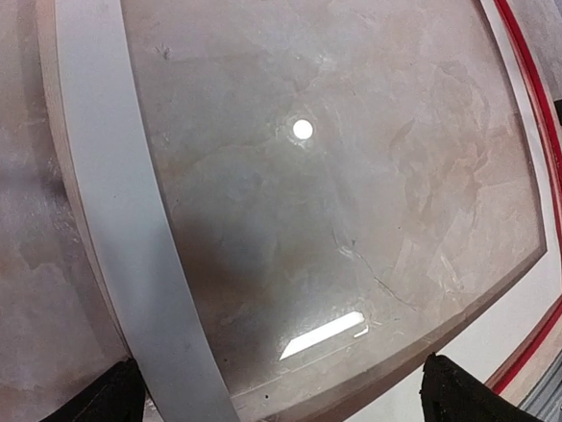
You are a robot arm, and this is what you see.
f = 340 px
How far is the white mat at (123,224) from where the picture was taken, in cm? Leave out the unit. 11.0
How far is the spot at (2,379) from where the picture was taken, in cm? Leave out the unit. 9.0
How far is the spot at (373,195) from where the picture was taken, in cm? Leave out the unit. 15.5
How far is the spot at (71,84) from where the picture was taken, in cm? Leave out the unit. 10.5
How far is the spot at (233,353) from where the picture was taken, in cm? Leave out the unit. 12.7
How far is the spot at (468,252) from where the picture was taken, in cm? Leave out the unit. 18.1
